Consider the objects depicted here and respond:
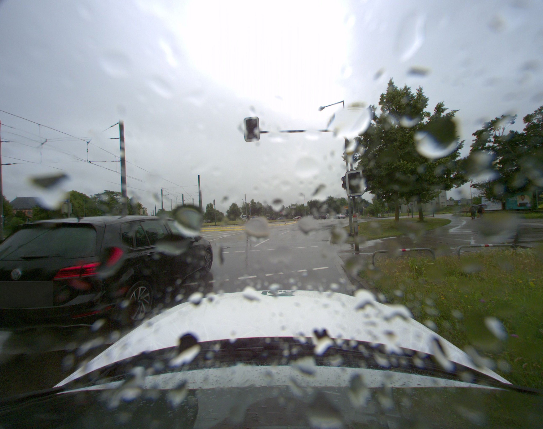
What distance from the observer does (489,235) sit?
952 centimetres

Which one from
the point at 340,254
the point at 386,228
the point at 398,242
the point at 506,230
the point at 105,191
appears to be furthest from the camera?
the point at 105,191

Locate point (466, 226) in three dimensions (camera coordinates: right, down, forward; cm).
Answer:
(1453, 99, 1541)

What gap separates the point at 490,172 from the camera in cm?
3433

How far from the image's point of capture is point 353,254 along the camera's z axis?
7.44 meters

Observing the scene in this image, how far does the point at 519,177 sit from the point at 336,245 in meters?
41.8

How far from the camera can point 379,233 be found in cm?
1362

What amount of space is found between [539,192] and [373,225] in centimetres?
3014

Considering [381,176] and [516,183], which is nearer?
[381,176]

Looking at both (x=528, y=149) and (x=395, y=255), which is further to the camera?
(x=528, y=149)

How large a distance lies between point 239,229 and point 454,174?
23.9 m

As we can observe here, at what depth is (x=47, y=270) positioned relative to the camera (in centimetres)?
204

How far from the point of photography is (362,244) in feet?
31.2

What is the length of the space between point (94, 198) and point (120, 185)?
261 ft

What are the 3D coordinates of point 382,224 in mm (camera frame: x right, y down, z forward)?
(11756, 1203, 22271)

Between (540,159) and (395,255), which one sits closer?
(395,255)

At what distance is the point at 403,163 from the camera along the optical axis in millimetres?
13463

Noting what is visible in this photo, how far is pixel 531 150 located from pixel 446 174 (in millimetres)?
24071

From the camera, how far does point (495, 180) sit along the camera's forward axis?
33498 millimetres

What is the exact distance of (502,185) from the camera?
33.4m

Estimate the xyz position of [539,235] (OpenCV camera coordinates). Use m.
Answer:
(11.66, 0.96, 8.97)

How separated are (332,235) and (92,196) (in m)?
99.3

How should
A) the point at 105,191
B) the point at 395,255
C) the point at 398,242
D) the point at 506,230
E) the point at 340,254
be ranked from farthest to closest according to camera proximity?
the point at 105,191, the point at 506,230, the point at 398,242, the point at 340,254, the point at 395,255
